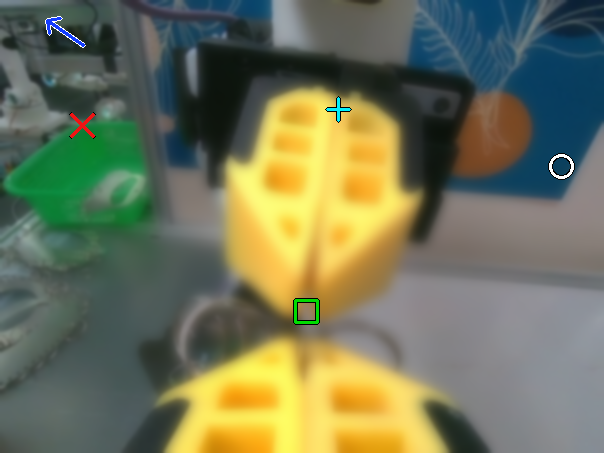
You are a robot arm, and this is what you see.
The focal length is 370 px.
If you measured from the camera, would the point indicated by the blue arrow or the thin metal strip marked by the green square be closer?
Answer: The thin metal strip marked by the green square.
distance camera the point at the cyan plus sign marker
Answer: Maybe 10.7 cm.
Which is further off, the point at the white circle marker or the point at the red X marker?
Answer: The point at the red X marker is farther.
